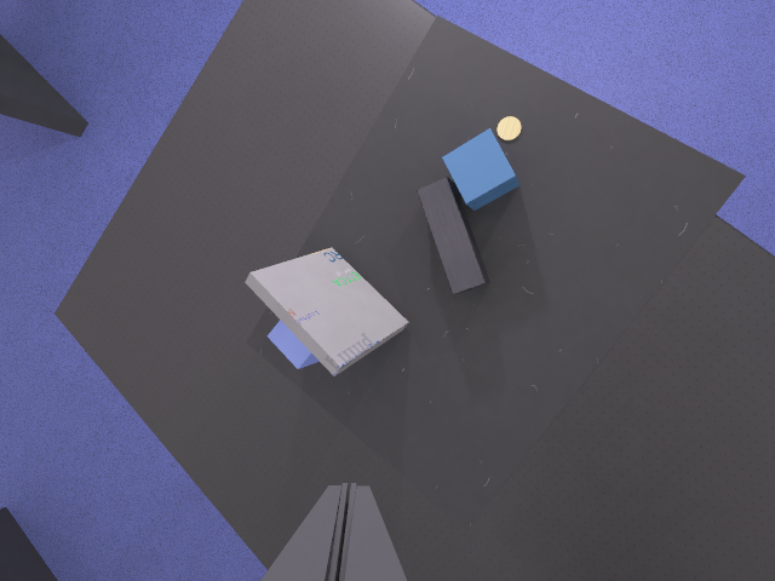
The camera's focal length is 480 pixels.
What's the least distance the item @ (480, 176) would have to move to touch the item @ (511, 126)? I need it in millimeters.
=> About 6mm
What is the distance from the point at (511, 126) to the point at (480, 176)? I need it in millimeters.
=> About 77mm
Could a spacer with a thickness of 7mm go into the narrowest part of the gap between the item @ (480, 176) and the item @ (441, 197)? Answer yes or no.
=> No
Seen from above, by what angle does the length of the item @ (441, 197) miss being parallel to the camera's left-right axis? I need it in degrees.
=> About 70 degrees
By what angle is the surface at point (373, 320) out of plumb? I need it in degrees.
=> About 18 degrees
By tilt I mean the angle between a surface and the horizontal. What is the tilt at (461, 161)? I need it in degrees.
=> About 0 degrees
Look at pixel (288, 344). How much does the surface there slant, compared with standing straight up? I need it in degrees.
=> About 90 degrees
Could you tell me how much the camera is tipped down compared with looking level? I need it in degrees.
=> About 71 degrees
